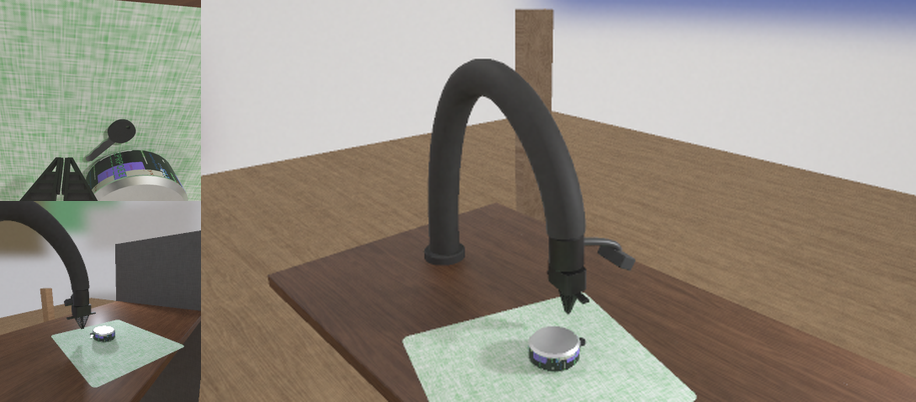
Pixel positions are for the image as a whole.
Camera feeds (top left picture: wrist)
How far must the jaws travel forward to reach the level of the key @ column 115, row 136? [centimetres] approx. 3.1 centimetres
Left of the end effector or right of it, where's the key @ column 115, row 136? right
